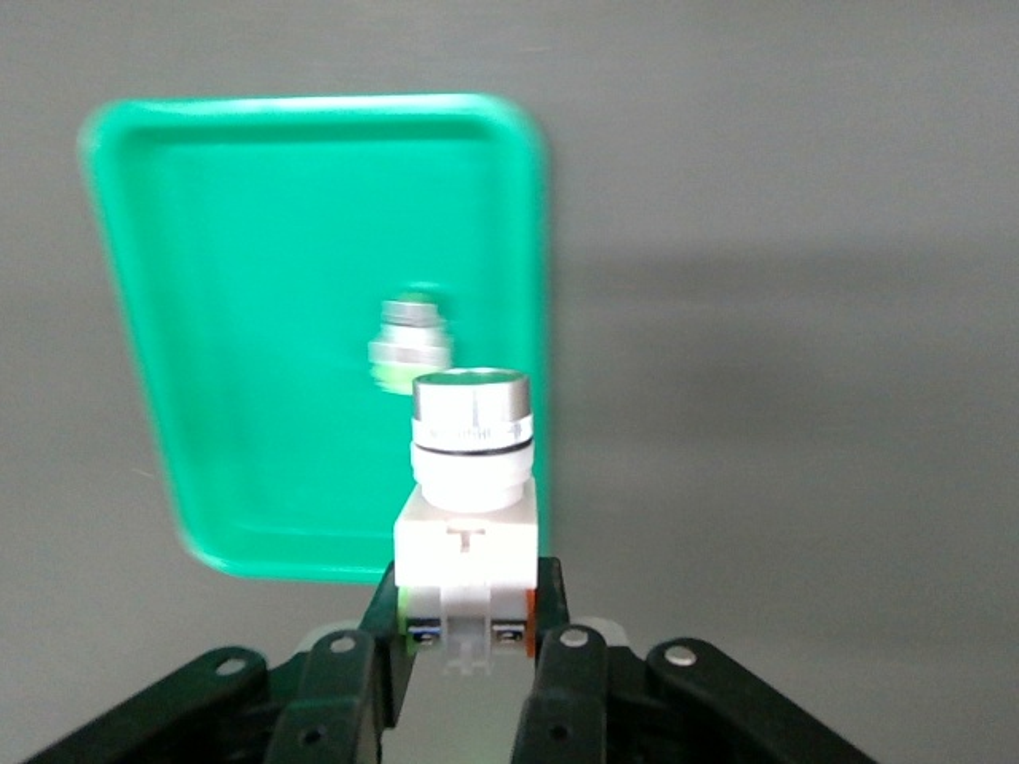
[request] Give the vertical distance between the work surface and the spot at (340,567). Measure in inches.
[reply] 0.7 inches.
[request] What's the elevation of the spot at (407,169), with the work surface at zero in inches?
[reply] 0.0 inches.
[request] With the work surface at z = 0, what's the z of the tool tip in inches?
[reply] 10.2 inches.
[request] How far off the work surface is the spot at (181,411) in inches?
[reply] 1.0 inches.
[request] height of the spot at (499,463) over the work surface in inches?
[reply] 10.5 inches.
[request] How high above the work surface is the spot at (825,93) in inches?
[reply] 0.0 inches.
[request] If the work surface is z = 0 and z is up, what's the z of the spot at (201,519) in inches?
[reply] 1.2 inches.
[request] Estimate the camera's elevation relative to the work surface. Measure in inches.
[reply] 15.2 inches.
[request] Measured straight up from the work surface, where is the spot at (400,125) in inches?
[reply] 0.8 inches.
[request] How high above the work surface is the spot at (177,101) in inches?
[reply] 0.8 inches.
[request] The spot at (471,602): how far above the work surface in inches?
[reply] 11.1 inches.
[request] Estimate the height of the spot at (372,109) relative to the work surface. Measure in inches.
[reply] 0.9 inches.
